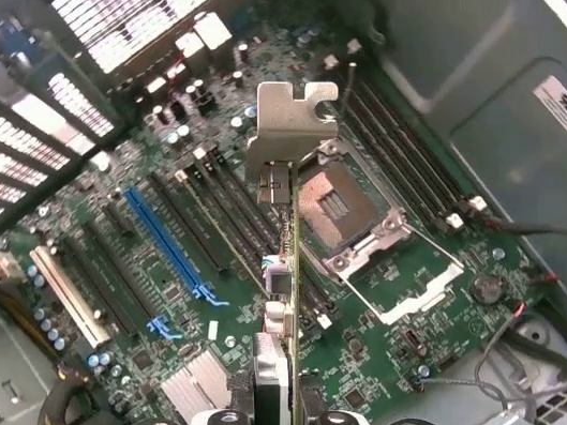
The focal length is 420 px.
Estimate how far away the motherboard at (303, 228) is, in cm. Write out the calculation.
Real size ≈ 30.8 cm
Endpoints: (103, 388), (428, 130)
Apparent size = √((428 - 103)² + (388 - 130)²) = 415 px
Depth = focal length × real size / apparent size = 420 × 30.8 / 415 = 31.2 cm
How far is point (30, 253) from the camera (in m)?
0.308
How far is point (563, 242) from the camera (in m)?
0.265
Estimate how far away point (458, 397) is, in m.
0.313
